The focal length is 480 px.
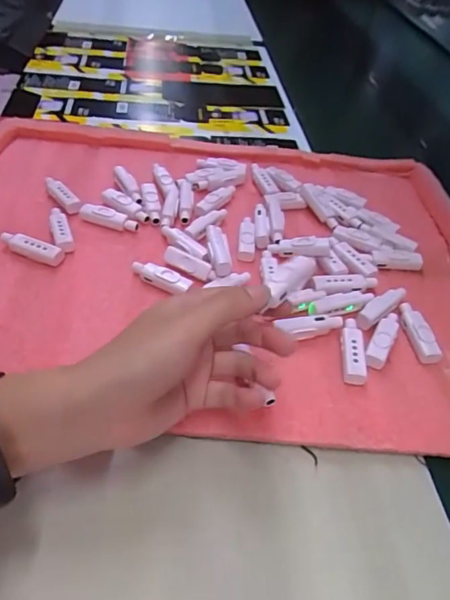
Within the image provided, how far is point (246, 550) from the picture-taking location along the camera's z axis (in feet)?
0.92

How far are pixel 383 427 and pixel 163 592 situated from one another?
0.568 ft

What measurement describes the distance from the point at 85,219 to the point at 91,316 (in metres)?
0.12

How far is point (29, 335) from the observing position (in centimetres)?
35.5

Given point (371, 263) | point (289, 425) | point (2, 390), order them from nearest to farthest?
point (2, 390) → point (289, 425) → point (371, 263)

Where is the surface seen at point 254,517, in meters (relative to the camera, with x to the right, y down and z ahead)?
(0.018, 0.133, 0.294)

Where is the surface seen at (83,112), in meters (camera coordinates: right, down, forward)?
(-0.185, -0.246, 0.628)

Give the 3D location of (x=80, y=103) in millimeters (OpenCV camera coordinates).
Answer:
(-203, -277, 675)

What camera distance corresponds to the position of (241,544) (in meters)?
0.28

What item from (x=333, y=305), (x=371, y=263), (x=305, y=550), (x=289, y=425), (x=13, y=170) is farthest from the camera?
(x=13, y=170)

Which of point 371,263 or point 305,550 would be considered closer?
point 305,550

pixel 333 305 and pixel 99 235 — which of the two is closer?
pixel 333 305

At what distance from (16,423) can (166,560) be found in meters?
0.12

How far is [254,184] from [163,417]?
32.4cm

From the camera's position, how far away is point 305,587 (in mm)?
272

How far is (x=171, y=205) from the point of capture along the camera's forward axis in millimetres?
459

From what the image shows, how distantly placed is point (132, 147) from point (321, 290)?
29.6 centimetres

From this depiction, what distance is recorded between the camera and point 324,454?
1.061 ft

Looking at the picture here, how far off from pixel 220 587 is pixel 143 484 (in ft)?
0.24

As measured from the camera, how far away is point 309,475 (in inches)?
12.23

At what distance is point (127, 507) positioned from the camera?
28.5cm

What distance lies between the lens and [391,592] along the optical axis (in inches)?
10.76
